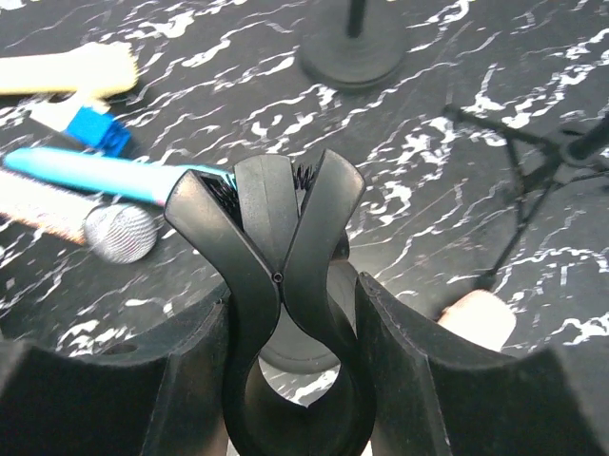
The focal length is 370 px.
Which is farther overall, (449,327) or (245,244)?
(449,327)

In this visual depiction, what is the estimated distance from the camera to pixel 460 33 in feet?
1.270

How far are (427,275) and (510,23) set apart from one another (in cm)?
28.5

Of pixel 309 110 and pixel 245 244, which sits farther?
pixel 309 110

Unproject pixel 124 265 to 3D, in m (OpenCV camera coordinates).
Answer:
(-0.169, 0.032, 0.347)

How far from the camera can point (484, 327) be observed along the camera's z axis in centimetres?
27.8

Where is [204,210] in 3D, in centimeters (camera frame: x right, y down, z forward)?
(-2.7, -0.6, 10.0)

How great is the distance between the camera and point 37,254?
1.163ft

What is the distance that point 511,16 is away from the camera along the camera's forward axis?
1.276ft

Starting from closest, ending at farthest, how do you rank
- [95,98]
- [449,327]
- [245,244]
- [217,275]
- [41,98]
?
[245,244] → [449,327] → [217,275] → [95,98] → [41,98]

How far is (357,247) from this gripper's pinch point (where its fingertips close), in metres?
0.197

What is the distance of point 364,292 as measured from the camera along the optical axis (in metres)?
0.120

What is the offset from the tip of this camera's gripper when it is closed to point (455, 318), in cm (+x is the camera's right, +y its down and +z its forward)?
(11.8, 4.8, 13.8)

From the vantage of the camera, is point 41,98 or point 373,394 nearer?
point 373,394

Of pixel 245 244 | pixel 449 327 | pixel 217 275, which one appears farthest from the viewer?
pixel 217 275

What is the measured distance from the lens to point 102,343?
33.2 centimetres

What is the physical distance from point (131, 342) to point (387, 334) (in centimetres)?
5.8

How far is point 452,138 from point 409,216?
91 mm

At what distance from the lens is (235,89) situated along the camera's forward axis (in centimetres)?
38.5

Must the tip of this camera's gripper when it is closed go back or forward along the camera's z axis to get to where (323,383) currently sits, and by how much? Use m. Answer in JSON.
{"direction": "forward", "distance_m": 0.165}

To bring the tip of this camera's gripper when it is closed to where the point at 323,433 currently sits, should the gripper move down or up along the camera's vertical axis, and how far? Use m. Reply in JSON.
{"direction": "down", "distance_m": 0.044}

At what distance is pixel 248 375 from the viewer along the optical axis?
4.39 inches

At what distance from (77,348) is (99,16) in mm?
359

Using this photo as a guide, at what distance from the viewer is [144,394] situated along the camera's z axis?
5.2 cm

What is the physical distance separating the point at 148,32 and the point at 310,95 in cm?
19.8

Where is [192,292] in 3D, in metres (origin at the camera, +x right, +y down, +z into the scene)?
(-0.102, 0.055, 0.338)

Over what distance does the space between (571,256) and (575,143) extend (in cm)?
12.2
